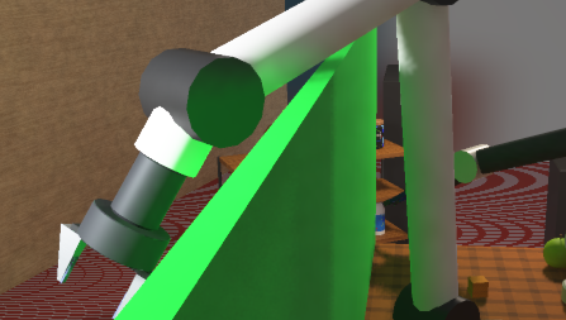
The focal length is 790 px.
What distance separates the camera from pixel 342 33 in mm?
824

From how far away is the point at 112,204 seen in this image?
75.0 centimetres

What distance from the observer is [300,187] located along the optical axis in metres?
0.573

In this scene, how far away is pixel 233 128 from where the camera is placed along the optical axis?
0.725 m

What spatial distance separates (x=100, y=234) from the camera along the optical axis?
72.3 centimetres

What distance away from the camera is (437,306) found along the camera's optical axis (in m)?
1.052

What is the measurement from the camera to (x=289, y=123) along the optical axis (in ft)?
1.868

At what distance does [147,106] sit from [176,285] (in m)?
0.476

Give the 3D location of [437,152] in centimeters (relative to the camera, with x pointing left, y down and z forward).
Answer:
(-19.4, -1.0, 98.4)

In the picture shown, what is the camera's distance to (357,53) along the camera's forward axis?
1.109 m

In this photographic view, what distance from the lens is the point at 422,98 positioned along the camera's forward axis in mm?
963

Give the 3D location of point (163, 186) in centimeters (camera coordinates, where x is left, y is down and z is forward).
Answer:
(11.0, 2.5, 73.6)

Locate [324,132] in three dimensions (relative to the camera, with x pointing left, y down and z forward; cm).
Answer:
(-3.8, -2.5, 72.0)
